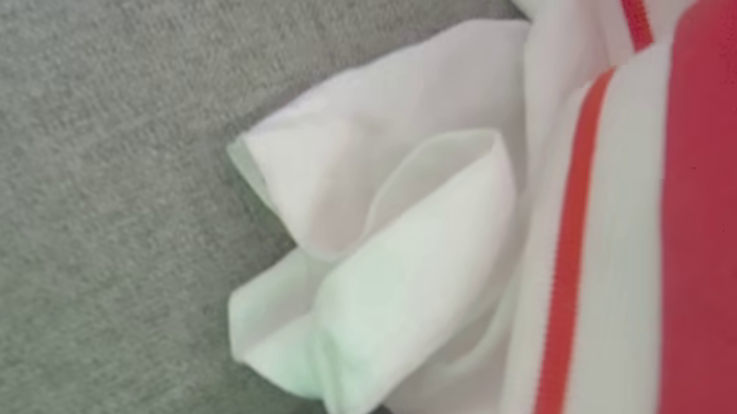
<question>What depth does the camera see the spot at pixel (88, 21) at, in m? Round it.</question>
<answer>Approx. 0.12 meters.</answer>
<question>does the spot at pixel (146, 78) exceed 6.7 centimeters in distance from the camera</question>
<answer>Yes.</answer>
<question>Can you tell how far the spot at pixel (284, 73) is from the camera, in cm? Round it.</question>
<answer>Approx. 13 centimeters.</answer>
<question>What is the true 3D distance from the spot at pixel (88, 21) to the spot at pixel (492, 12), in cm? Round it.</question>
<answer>Approx. 8 centimeters.</answer>
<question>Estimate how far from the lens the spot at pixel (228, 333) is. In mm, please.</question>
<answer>Approx. 117 millimeters.</answer>
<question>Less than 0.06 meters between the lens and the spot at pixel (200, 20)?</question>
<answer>No.</answer>
